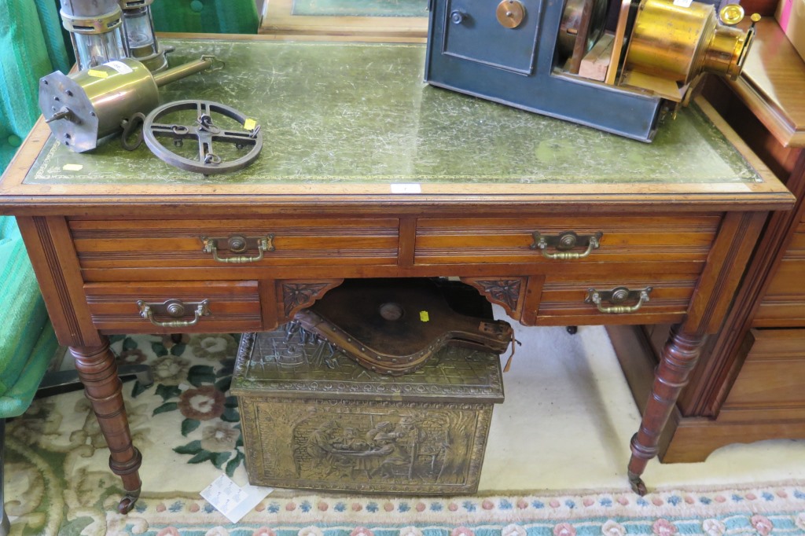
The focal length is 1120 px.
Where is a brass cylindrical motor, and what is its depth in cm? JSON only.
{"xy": [104, 98], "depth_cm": 158.1}
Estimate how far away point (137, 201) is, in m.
1.515
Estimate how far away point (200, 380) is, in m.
2.200
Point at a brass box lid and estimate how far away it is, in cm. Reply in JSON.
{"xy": [352, 378], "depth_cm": 183.5}
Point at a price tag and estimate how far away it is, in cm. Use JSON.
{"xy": [233, 497], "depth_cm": 196.1}
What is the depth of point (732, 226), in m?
1.637
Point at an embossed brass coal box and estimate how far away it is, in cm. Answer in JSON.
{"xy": [362, 417], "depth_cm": 186.4}
